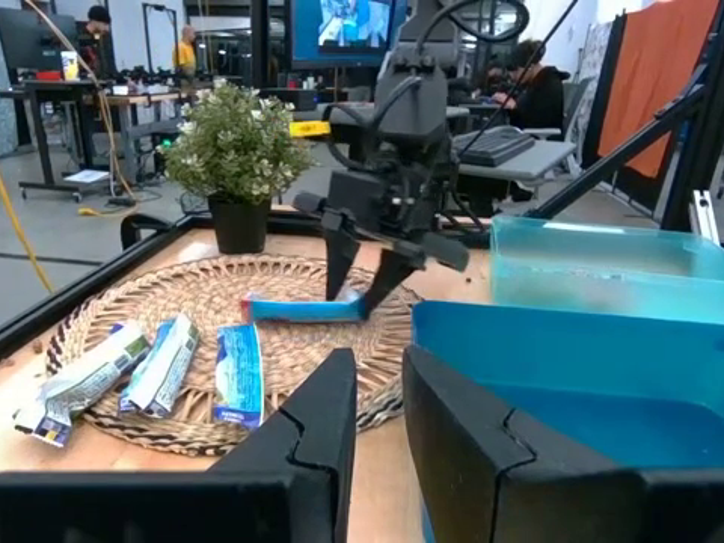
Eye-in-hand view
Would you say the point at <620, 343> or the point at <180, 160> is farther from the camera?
the point at <180, 160>
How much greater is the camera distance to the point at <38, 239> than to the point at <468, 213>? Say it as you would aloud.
two hundred twenty-four centimetres
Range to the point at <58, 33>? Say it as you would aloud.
three hundred fifty-two centimetres
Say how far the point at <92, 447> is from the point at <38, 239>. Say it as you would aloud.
three hundred thirty-nine centimetres
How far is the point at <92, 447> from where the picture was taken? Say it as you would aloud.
thirty-two centimetres
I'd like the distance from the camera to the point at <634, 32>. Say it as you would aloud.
three hundred sixty-three centimetres
